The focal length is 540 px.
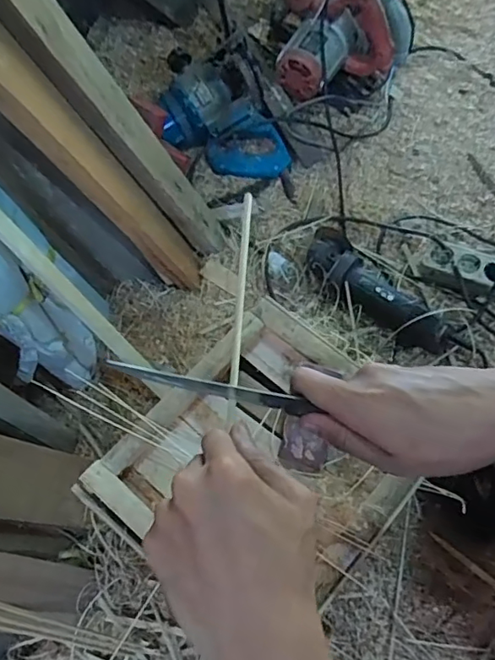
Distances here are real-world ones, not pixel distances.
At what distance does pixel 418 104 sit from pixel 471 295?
1.523 ft

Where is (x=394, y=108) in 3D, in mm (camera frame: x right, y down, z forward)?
(289, -433, 1166)

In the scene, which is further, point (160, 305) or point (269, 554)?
point (160, 305)

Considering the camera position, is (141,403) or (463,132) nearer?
(141,403)

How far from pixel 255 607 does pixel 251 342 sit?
41.7 cm

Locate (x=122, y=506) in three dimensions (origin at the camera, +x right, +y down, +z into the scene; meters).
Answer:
(-0.122, 0.174, 0.500)

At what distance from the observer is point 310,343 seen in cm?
59.4

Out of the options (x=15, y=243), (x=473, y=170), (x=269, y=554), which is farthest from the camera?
(x=473, y=170)

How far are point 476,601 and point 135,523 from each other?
0.520m

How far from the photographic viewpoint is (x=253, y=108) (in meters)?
1.054

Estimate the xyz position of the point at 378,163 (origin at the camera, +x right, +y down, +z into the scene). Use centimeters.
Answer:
(24.8, -31.0, 110.5)

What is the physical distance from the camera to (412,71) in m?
1.209

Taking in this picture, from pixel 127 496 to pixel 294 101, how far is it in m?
0.836

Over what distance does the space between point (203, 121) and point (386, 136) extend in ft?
1.198

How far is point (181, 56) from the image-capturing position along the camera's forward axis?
107.8 cm

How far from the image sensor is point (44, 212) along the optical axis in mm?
789

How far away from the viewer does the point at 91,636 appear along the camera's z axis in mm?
650

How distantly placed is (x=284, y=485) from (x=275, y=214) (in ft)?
2.628

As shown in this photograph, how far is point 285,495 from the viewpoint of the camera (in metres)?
0.269

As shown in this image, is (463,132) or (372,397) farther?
(463,132)

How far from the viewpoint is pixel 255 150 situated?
1.080 m

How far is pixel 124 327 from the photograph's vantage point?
907 mm

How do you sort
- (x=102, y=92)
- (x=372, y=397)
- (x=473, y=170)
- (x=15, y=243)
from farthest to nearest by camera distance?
(x=473, y=170), (x=102, y=92), (x=15, y=243), (x=372, y=397)
